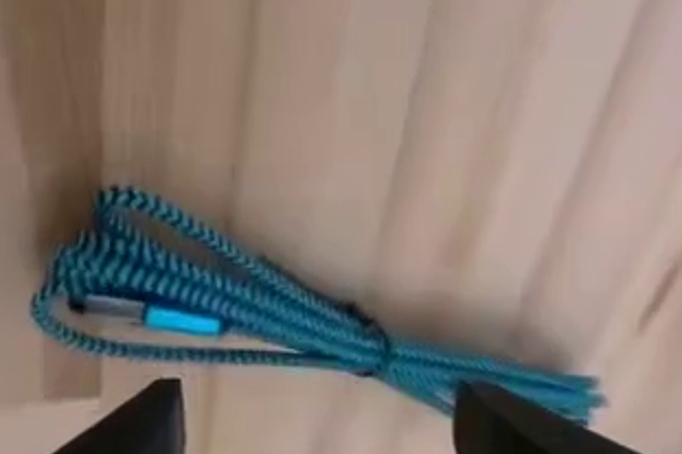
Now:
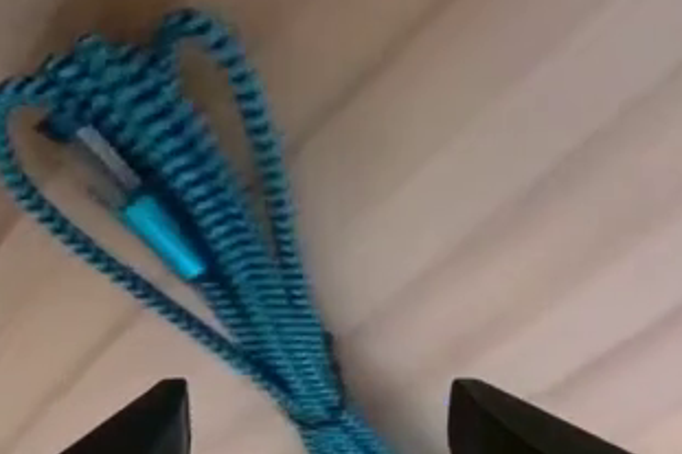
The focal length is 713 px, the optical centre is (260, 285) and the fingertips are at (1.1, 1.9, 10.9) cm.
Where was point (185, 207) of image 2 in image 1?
[175, 300]
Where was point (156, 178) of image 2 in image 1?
[149, 296]
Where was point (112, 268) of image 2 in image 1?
[172, 353]
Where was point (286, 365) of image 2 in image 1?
[322, 345]
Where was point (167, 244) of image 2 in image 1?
[187, 323]
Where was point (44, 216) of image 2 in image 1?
[110, 350]
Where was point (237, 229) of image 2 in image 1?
[216, 290]
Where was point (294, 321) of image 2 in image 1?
[302, 315]
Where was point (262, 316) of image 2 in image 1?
[277, 326]
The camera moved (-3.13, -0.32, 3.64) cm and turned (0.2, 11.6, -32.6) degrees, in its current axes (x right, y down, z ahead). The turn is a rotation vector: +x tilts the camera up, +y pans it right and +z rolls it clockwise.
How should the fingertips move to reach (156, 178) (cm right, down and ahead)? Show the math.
Same point in image 1: (149, 296)
Lens distortion: small
Corrected for the turn = (149, 296) rotated by (-0.2, -11.6, 32.6) degrees = (14, 193)
Parallax in x = 14 - 156 = -142 px
Pixels from centre = 14 - 260 = -246 px
Depth = (focal length * move right - pixels from centre * move ahead) / parallax = (713 * (-3.13) - (-246) * 3.64) / (-142) = (-2231.69 - (-895.44)) / (-142) = -1336.25 / (-142) = 9.4 cm
Right of the camera = (x - centre x) * depth / focal length = (156 - 260) * 9.4 / 713 = -1.4 cm
Down from the camera = (y - centre y) * depth / focal length = (178 - 285) * 9.4 / 713 = -1.4 cm
From the fingertips = (right, down, depth) - fingertips = (-1.4, -1.4, 9.4) - (1.1, 1.9, 10.9) = (-2.5, -3.3, -1.5) cm
If I closed now, would that point be between the fingertips? no
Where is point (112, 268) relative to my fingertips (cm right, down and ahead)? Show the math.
Same point in image 1: (172, 353)
Lens distortion: small
Corrected for the turn = (172, 353) rotated by (-0.2, -11.6, 32.6) degrees = (2, 256)
Parallax in x = 2 - 112 = -110 px
Pixels from centre = 2 - 260 = -258 px
Depth = (focal length * move right - pixels from centre * move ahead) / parallax = (713 * (-3.13) - (-258) * 3.64) / (-110) = (-2231.69 - (-939.12)) / (-110) = -1292.57 / (-110) = 11.8 cm
Right of the camera = (x - centre x) * depth / focal length = (112 - 260) * 11.8 / 713 = -2.4 cm
Down from the camera = (y - centre y) * depth / focal length = (268 - 285) * 11.8 / 713 = -0.3 cm
From the fingertips = (right, down, depth) - fingertips = (-2.4, -0.3, 11.8) - (1.1, 1.9, 10.9) = (-3.5, -2.2, 0.9) cm
If I closed now, would that point be between the fingertips? maybe
